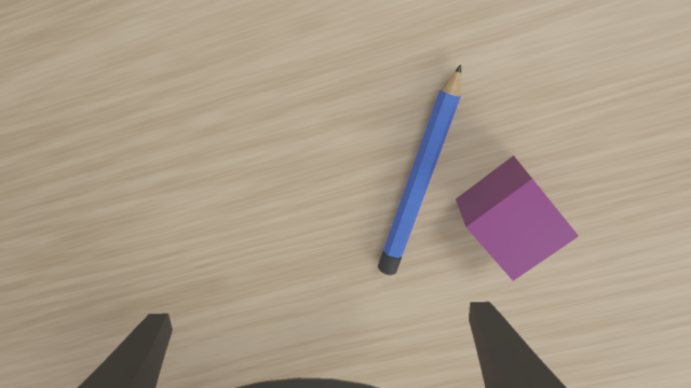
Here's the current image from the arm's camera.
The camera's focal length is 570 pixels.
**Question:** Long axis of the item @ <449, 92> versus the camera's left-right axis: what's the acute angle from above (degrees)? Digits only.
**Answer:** 74

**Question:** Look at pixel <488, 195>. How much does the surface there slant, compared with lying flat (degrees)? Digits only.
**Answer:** 90

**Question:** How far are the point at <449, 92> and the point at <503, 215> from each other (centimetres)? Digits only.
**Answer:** 5.4

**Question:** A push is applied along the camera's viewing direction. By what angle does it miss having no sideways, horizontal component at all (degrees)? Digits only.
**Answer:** 21

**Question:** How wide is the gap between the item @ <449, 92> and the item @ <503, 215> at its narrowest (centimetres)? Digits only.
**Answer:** 1.5

